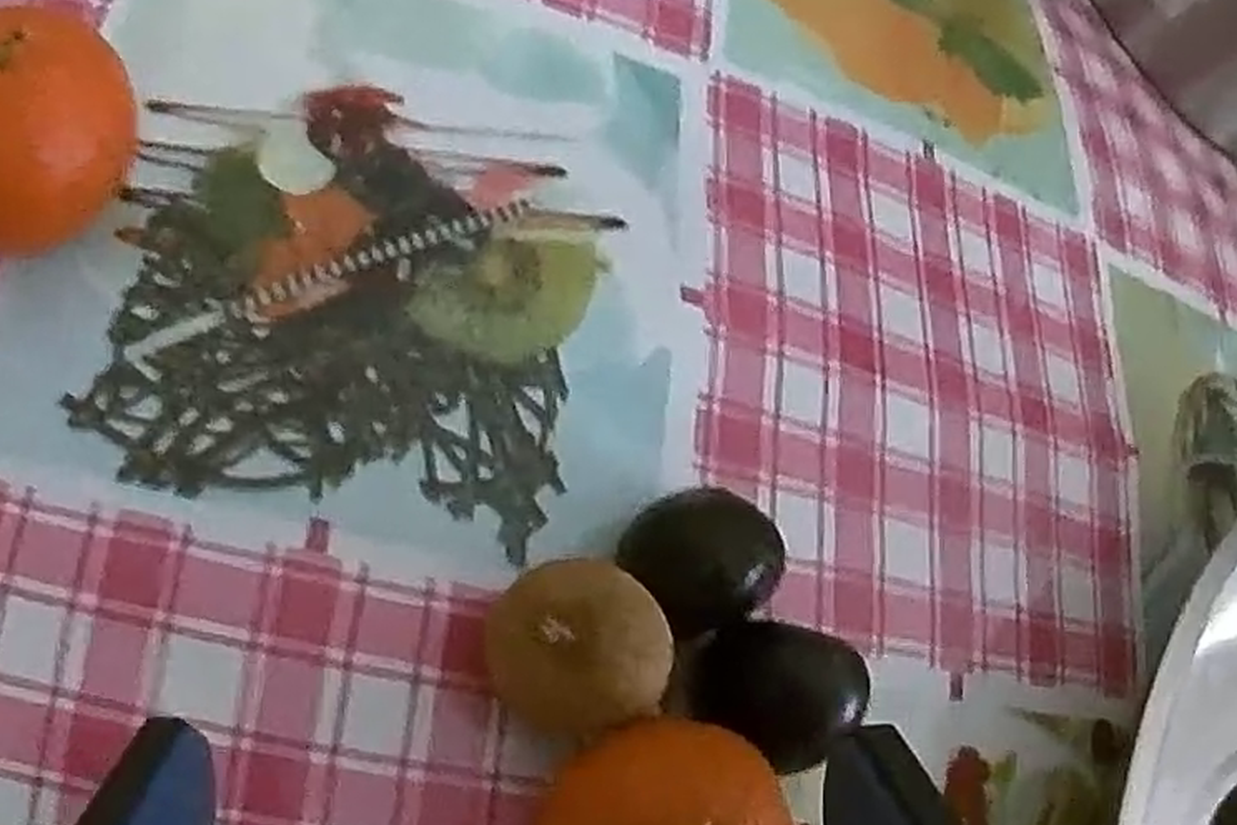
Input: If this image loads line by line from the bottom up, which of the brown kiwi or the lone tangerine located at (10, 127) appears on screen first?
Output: the brown kiwi
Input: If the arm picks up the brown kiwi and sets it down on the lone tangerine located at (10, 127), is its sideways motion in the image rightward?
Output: no
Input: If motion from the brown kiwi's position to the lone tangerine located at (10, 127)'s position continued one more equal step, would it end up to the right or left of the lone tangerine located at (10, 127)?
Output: left
